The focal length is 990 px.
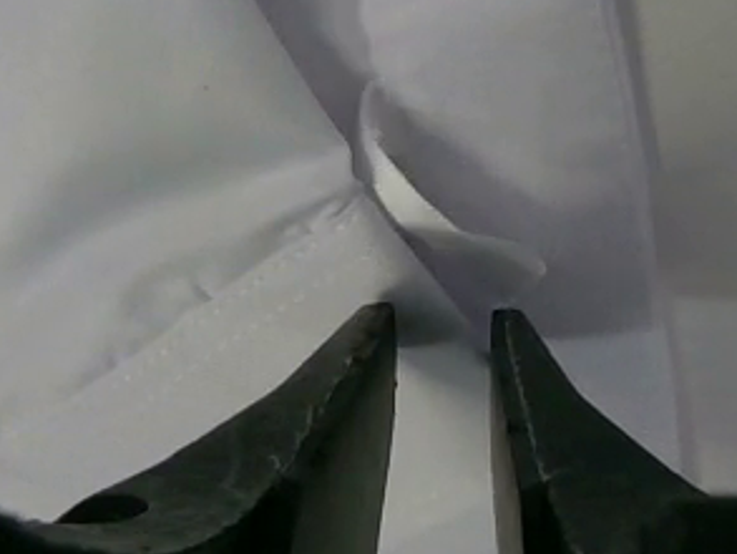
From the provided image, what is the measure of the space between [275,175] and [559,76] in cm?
4.5

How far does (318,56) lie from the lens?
5.48 inches

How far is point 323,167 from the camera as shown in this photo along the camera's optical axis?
5.73 inches

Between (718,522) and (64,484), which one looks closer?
(718,522)

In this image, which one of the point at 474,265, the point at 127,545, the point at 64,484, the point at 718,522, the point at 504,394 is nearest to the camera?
the point at 718,522

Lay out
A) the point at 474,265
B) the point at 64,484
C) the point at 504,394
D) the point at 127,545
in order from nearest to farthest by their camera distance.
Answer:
the point at 127,545 → the point at 504,394 → the point at 474,265 → the point at 64,484

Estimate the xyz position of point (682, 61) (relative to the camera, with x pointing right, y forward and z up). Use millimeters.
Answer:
(41, 123, 28)

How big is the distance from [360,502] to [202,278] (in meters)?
0.051

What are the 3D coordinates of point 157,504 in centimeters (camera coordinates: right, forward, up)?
(-1.6, 7.9, -1.7)

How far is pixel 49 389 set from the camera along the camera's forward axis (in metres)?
0.194

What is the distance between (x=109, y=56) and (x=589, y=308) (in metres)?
0.080

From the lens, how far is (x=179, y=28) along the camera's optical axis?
0.457 feet

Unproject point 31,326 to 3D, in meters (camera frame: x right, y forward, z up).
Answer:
(-0.060, 0.187, -0.009)

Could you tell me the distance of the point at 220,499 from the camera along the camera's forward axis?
0.081 meters

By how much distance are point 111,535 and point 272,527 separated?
17 mm

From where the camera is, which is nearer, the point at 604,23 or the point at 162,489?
the point at 162,489

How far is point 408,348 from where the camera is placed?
0.159m

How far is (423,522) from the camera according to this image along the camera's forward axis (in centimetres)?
18.4

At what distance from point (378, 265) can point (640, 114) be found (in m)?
0.046

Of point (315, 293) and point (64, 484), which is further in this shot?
point (64, 484)

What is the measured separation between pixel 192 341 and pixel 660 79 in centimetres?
9.1

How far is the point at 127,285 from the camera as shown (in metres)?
0.174

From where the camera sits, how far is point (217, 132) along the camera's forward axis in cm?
14.8
